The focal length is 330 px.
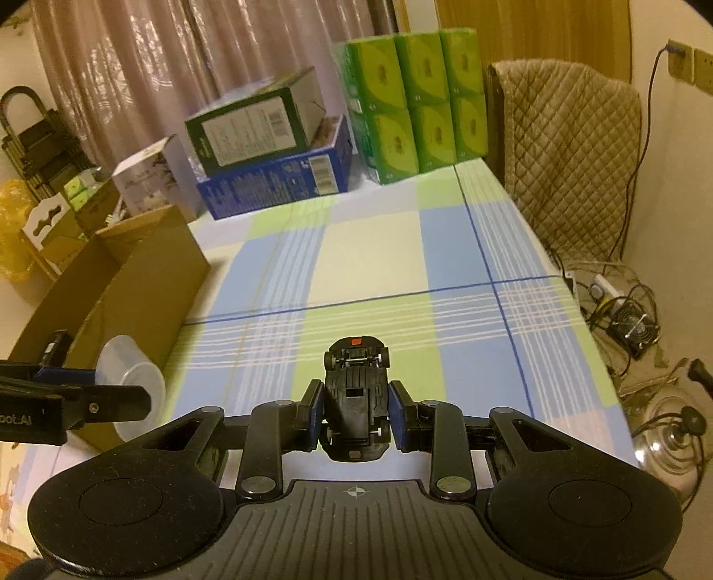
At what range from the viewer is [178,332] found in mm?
418

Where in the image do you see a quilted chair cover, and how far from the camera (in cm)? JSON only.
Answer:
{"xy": [566, 147], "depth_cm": 57.5}

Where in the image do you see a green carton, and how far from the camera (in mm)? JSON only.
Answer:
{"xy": [258, 125], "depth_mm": 481}

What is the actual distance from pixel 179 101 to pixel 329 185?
1.349m

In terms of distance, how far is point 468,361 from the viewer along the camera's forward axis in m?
0.305

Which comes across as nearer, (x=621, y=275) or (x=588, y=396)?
(x=588, y=396)

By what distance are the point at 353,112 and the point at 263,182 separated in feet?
0.670

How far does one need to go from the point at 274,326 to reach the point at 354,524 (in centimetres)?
35.9

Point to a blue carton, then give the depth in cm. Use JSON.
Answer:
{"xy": [276, 183], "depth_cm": 56.2}

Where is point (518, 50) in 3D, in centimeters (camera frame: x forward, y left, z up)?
(48.3, -34.5, 54.5)

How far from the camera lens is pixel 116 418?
0.123 meters

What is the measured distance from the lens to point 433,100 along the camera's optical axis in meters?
0.483

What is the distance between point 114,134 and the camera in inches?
51.50

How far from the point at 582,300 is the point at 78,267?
105.7 cm

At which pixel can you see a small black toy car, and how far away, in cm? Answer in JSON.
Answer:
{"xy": [355, 393], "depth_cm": 13.9}

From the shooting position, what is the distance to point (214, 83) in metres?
1.183

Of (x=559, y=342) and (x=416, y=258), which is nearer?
(x=559, y=342)

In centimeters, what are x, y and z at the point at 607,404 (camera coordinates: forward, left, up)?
(23.3, -23.1, -8.8)

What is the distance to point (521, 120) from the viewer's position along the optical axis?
1.815ft

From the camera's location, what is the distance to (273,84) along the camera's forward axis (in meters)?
0.480
